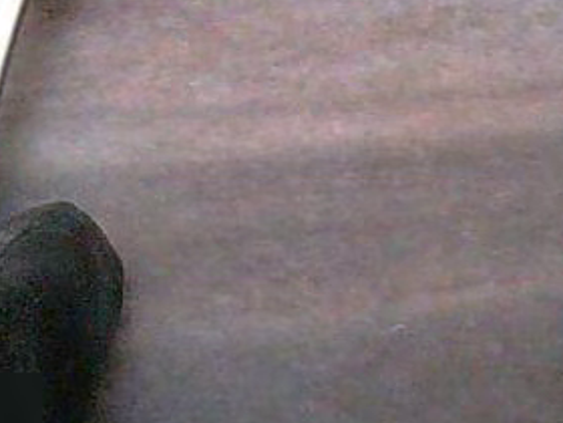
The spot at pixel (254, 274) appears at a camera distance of 10.4 centimeters.
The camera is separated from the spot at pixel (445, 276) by 10.4 centimeters.
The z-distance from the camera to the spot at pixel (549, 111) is 12.0 centimeters.
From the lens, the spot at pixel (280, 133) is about 11.8 centimeters away.
